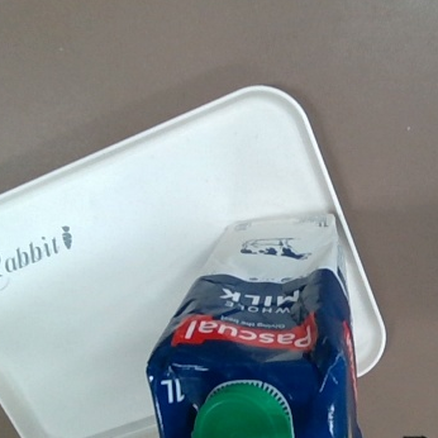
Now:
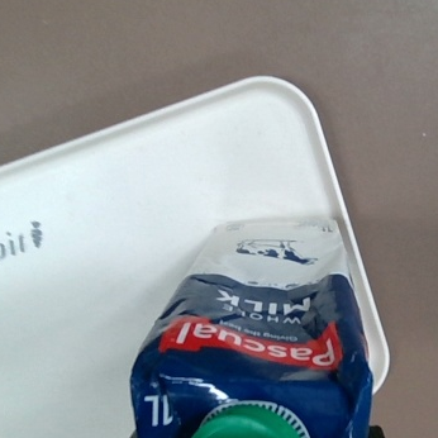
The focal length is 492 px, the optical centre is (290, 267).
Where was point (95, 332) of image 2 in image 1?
[124, 321]
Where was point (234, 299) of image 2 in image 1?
[236, 295]
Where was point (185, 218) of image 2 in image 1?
[195, 217]
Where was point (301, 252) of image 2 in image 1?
[297, 248]
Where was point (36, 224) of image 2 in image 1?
[66, 228]
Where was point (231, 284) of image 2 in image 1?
[234, 282]
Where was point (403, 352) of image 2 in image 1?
[398, 329]
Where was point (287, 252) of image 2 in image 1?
[285, 249]
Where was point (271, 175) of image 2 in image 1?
[270, 174]
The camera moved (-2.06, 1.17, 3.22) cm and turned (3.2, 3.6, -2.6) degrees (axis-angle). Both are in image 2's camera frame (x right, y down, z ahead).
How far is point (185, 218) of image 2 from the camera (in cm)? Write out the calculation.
In image 1: (195, 217)
Lens distortion: small
With the camera's turn undone = (195, 217) rotated by (-3.2, -3.6, 2.6) degrees = (165, 239)
Disparity in y = 239 - 218 = 21 px
Pixels from centre = 239 - 267 = -28 px
Depth = (focal length * move down - pixels from centre * move ahead) / disparity = (492 * 1.17 - (-28) * 3.22) / 21 = (575.64 - (-90.16)) / 21 = 665.8 / 21 = 31.7 cm
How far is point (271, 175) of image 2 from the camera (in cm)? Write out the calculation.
In image 1: (270, 174)
Lens distortion: small
With the camera's turn undone = (270, 174) rotated by (-3.2, -3.6, 2.6) degrees = (243, 200)
Disparity in x = 243 - 271 = -28 px
Pixels from centre = 243 - 290 = -47 px
Depth = (focal length * move right - pixels from centre * move ahead) / disparity = (492 * (-2.06) - (-47) * 3.22) / (-28) = (-1013.52 - (-151.34)) / (-28) = -862.18 / (-28) = 30.8 cm
